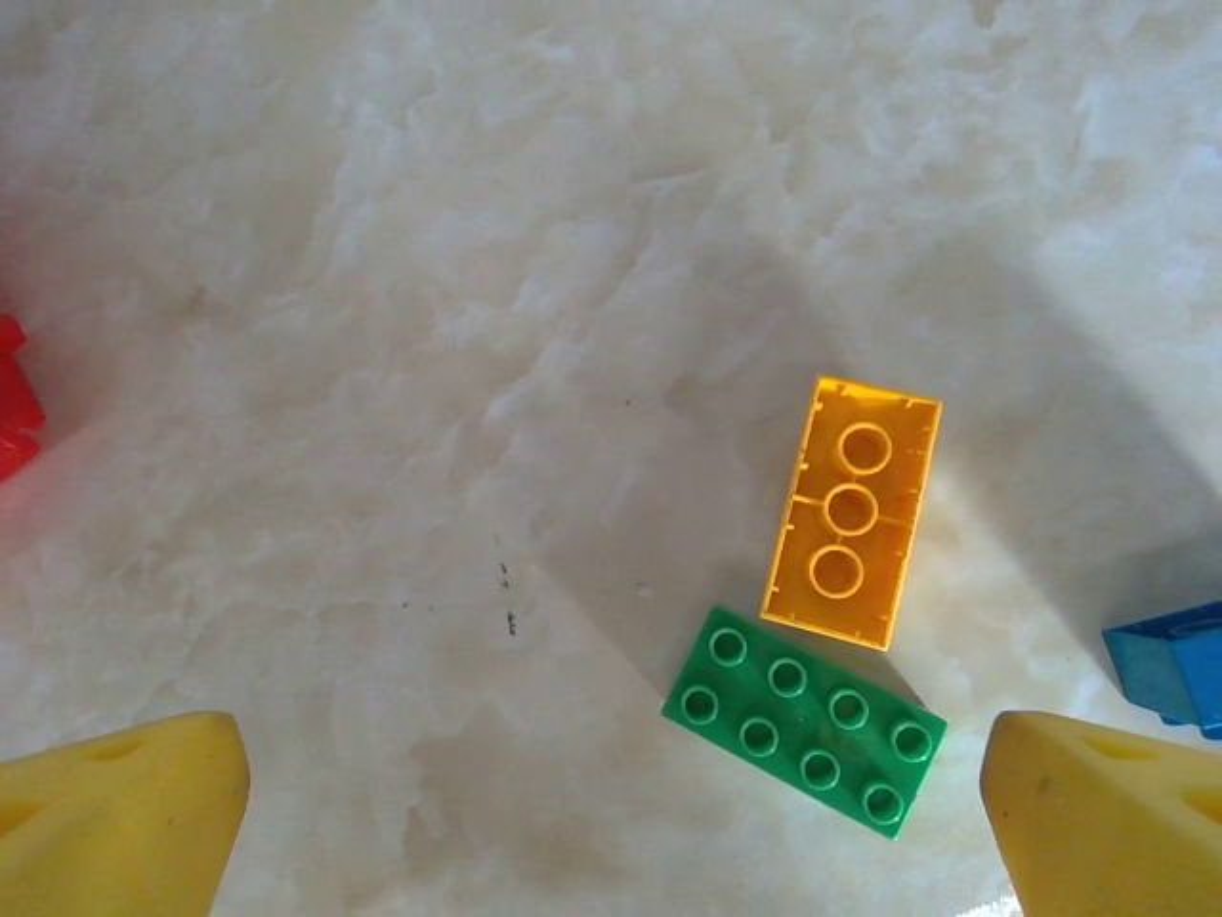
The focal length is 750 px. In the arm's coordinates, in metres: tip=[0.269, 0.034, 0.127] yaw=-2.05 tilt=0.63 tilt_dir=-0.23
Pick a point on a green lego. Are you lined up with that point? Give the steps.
Green lego: pixel (812, 725)
Spot straight below the gripper: (685, 666)
Error right in the picture ≈ 0.031 m
Error up in the picture ≈ -0.013 m
Picture right, in the arm's axes = (cos(yaw), sin(yaw)) = (cos(-2.05), sin(-2.05)) = (-0.461, -0.887)
Picture up, in the arm's axes = (-sin(yaw), cos(yaw)) = (0.887, -0.461)
Move = error right · picture right + error up · picture up = 0.031 · (-0.461, -0.887) + (-0.013) · (0.887, -0.461) = (-0.026, -0.022) m
Goal = tip + move = (0.269, 0.034) + (-0.026, -0.022) = (0.243, 0.012) m
Length of the move = √((-0.026)² + (-0.022)²) = 0.034 m
Lined up (within 0.02 m)? 0.034 ≥ 0.02, so no
